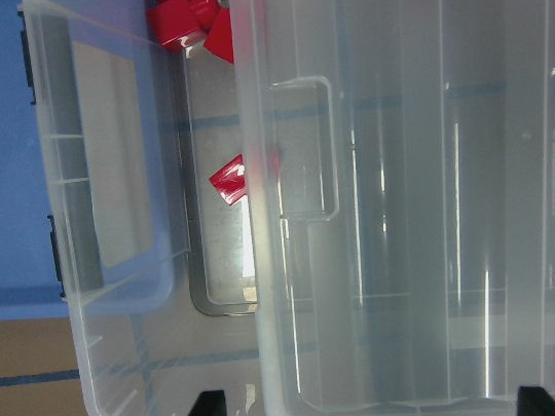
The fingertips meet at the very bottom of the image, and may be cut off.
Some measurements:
**How far must the fingertips go to be at the box at x=103, y=411 (inches)? Just the number.**
8.7

